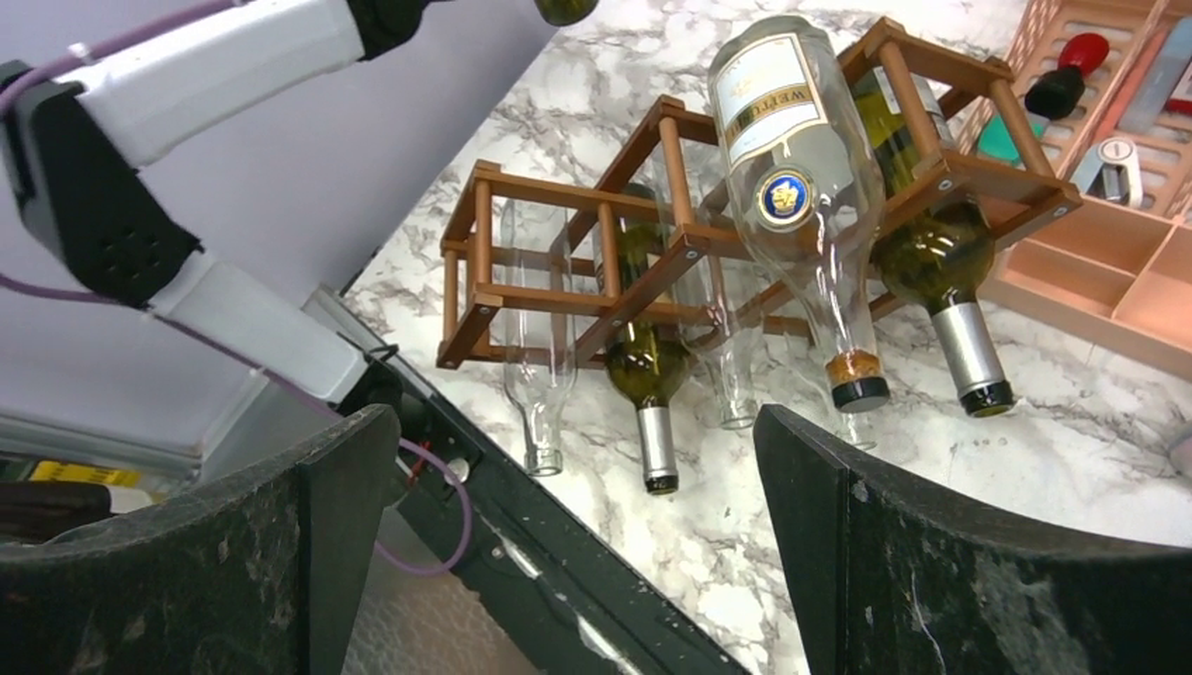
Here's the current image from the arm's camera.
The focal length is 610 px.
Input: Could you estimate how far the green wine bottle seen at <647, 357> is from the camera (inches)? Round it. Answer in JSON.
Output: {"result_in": 21}
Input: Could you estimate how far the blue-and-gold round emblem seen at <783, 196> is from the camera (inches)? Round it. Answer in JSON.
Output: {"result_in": 13}
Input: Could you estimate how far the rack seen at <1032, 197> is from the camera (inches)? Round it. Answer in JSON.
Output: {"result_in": 15}
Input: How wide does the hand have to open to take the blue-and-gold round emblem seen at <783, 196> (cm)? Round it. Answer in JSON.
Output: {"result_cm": 3}
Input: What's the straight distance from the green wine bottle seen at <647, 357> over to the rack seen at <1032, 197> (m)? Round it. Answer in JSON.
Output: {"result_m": 0.29}
